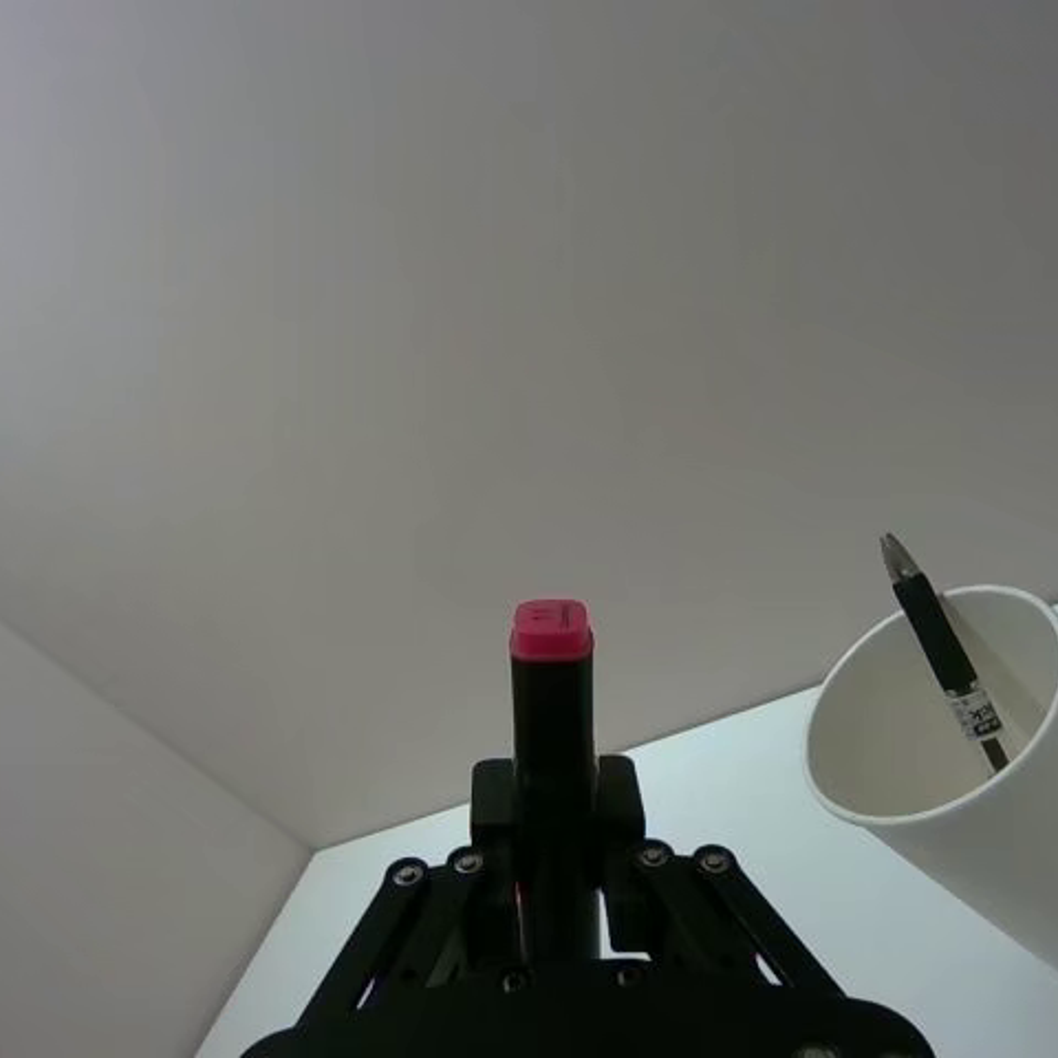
What depth would a depth sensor at the camera report for the black pen, in centimeters? Answer in JSON. -> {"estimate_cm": 28}
Camera-to-red cap range, in centimeters? Answer in JSON. -> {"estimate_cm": 15}
